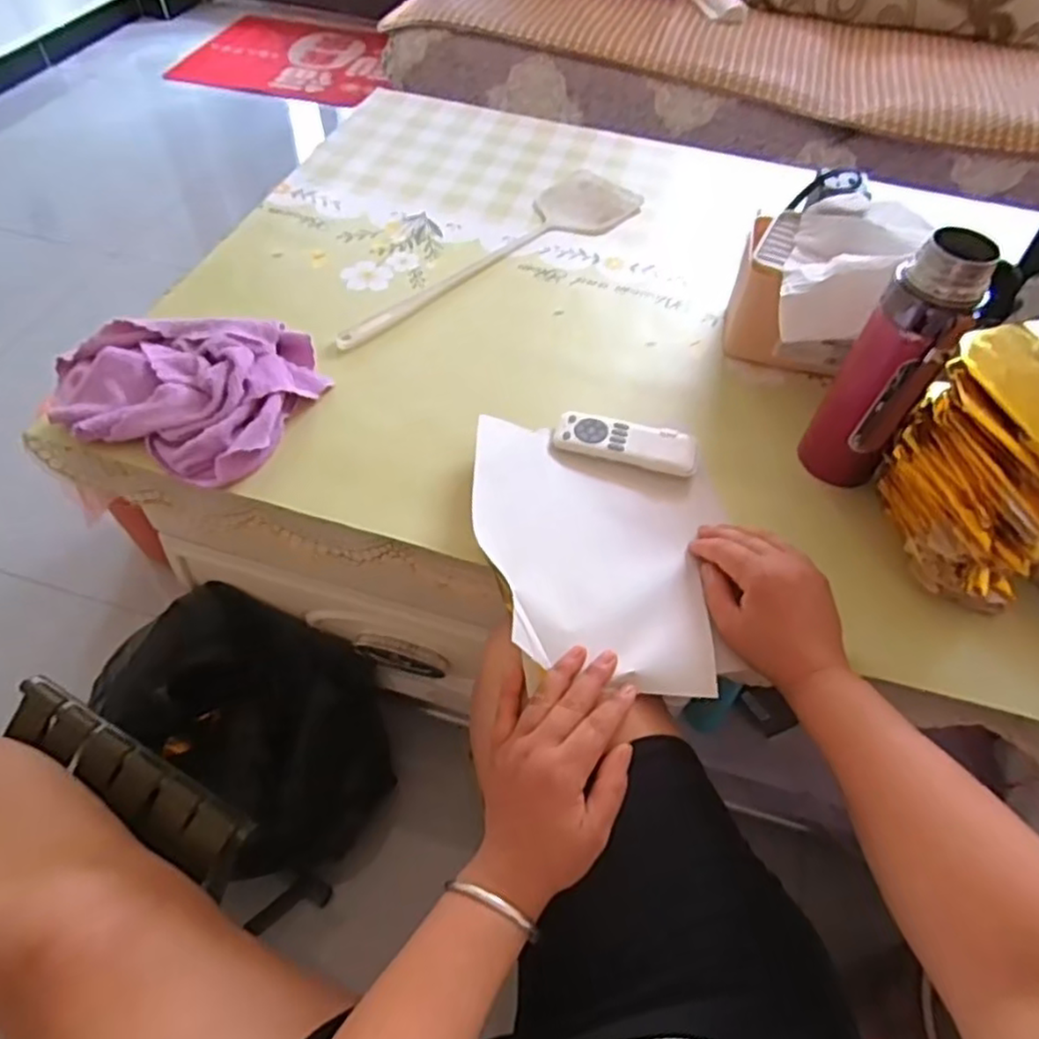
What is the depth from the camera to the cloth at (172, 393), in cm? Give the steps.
Edges: (53, 391), (328, 391)
Physical span across the view ≈ 24.8 cm
Apparent span = 328 - 53 = 275 px
Focal length ≈ 700 px
Depth = focal length * physical span / apparent span = 700 * 24.8 / 275 = 63.1 cm
